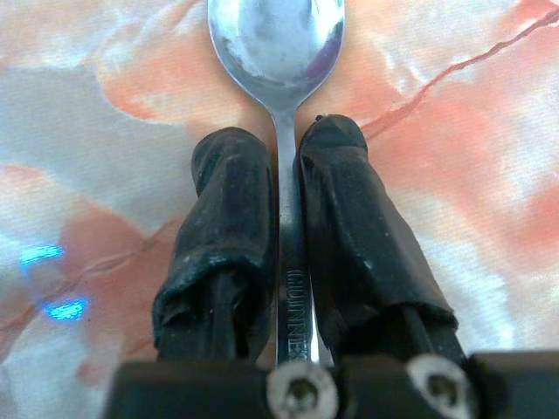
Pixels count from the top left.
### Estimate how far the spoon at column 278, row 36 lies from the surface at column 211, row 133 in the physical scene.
1.3 inches

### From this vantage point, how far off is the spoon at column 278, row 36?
3.9 inches

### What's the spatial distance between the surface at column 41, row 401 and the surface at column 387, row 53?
5.1 inches

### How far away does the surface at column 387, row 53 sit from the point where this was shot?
4.2 inches

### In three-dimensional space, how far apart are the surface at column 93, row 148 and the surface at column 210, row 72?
1.5 inches

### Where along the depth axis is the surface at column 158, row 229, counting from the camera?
3.6 inches

